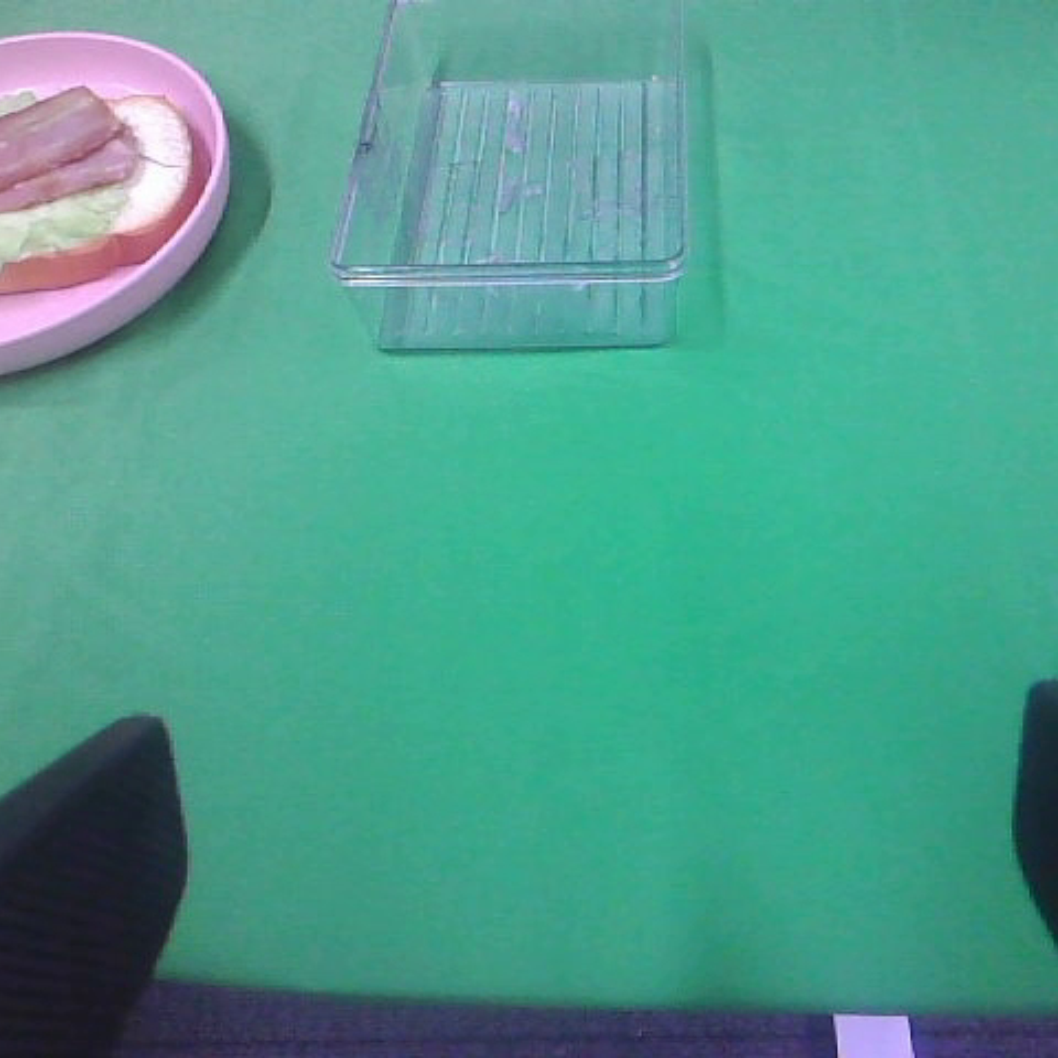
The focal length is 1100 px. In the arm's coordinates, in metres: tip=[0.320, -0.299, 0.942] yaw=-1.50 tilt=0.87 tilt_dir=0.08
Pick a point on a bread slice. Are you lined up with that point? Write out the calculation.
Bread slice: pixel (157, 192)
Where the gripper would land if lowered vertically: (576, 972)
Gap right in the image: about -0.175 m
Gap up in the image: about 0.308 m
Image right, in the arm's axes = (cos(yaw), sin(yaw)) = (cos(-1.50), sin(-1.50)) = (0.071, -0.997)
Image up, in the arm's axes = (-sin(yaw), cos(yaw)) = (0.997, 0.071)
Move = gap right * image right + gap up * image up = -0.175 * (0.071, -0.997) + 0.308 * (0.997, 0.071) = (0.295, 0.196) m
Goal = tip + move = (0.320, -0.299) + (0.295, 0.196) = (0.615, -0.103) m
Distance to move = sqrt(0.295^2 + 0.196^2) = 0.354 m
Lined up (within 0.02 m)? 0.354 >= 0.02, so no
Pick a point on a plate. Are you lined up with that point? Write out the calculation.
Plate: pixel (12, 331)
Where the gripper would land if lowered vertically: (576, 972)
Gap right in the image: about -0.229 m
Gap up in the image: about 0.248 m
Image right, in the arm's axes = (cos(yaw), sin(yaw)) = (cos(-1.50), sin(-1.50)) = (0.071, -0.997)
Image up, in the arm's axes = (-sin(yaw), cos(yaw)) = (0.997, 0.071)
Move = gap right * image right + gap up * image up = -0.229 * (0.071, -0.997) + 0.248 * (0.997, 0.071) = (0.231, 0.246) m
Goal = tip + move = (0.320, -0.299) + (0.231, 0.246) = (0.551, -0.053) m
Distance to move = sqrt(0.231^2 + 0.246^2) = 0.337 m
Lined up (within 0.02 m)? 0.337 >= 0.02, so no
